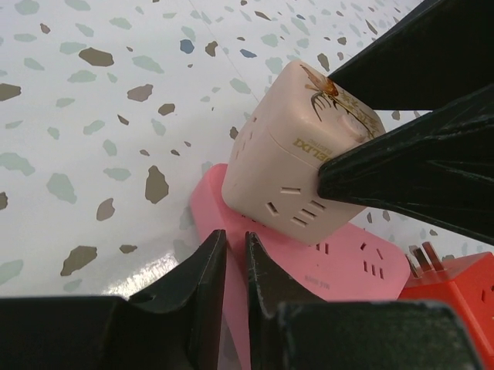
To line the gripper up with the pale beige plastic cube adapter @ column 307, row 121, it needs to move 2.7cm right.
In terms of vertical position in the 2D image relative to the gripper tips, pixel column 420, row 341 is further down.
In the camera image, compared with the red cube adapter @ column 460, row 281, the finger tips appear higher.
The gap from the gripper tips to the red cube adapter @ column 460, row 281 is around 13.9cm.
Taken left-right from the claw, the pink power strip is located 6.9cm right.
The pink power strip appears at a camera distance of 17.8cm.
